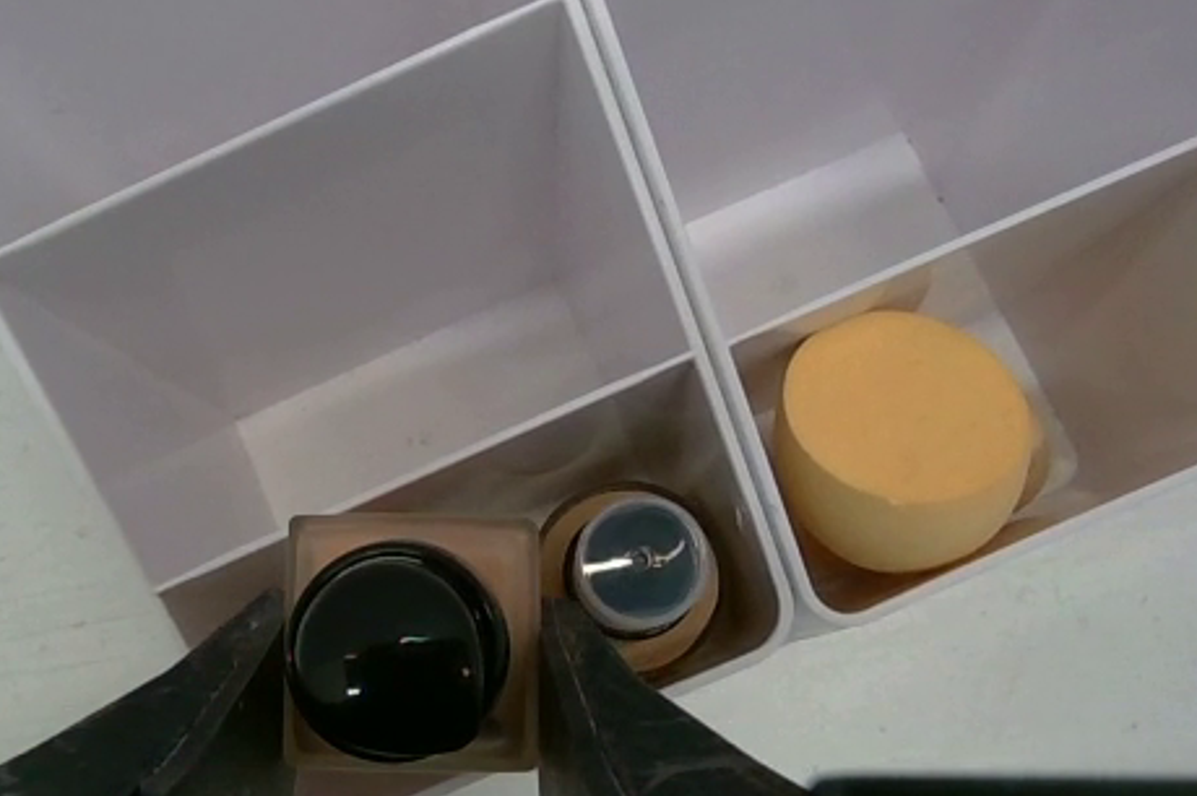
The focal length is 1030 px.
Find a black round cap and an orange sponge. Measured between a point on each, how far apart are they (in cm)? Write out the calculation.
Black round cap: at (399, 649), depth ≈ 12.3 cm
Orange sponge: at (901, 435), depth ≈ 16.2 cm
Difference in the image plane ≈ 8.3 cm
Depth difference = 16.2 − 12.3 = 3.9 cm
Straight-line distance = √(difference in the image plane² + depth difference²) = √(8.3² + 3.9²) = 9.2 cm
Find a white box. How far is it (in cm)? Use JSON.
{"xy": [295, 118], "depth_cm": 14.5}
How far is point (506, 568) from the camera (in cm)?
13.8
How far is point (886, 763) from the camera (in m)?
0.232
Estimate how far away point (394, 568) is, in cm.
12.8
